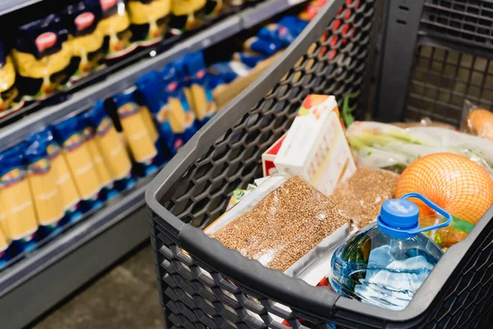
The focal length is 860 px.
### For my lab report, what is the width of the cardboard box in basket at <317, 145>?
about 0.1 m

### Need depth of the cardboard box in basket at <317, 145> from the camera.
about 1.4 m

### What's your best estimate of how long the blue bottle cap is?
about 0.1 m

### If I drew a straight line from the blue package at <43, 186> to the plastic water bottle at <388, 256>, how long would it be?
about 1.0 m

